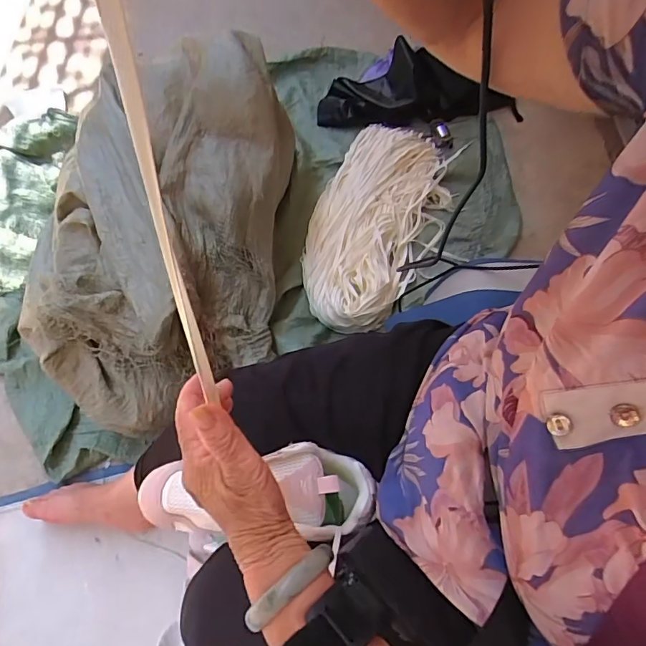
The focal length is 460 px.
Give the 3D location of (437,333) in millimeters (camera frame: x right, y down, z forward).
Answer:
(132, 12, 529)

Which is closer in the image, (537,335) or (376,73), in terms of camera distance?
(537,335)

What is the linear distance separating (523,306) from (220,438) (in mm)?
214

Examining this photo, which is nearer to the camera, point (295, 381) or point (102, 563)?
point (295, 381)

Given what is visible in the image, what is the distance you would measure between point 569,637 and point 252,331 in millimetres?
646

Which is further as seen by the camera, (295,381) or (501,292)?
(501,292)

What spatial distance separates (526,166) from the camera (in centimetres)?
113.1

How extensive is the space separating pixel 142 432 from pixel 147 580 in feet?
0.764

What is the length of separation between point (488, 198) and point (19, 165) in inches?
42.97

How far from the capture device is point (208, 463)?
0.302m

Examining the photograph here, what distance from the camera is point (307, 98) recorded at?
1.223 meters

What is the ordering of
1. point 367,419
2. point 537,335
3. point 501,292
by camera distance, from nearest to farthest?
point 537,335, point 367,419, point 501,292

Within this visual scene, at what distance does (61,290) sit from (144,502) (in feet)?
1.344

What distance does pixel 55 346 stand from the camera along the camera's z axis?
27.68 inches

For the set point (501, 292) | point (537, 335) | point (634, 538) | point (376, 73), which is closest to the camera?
point (634, 538)

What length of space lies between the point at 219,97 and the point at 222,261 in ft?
0.925

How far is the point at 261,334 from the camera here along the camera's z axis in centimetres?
82.4

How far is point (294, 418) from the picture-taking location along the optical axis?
1.624ft

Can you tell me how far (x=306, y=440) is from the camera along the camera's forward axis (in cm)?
48.8

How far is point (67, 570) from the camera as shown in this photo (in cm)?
74.2

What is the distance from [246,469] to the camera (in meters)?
0.292

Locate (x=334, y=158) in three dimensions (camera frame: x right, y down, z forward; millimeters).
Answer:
(26, -387, 1090)

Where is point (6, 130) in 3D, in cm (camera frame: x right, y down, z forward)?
(-77.7, -47.2, 113.5)
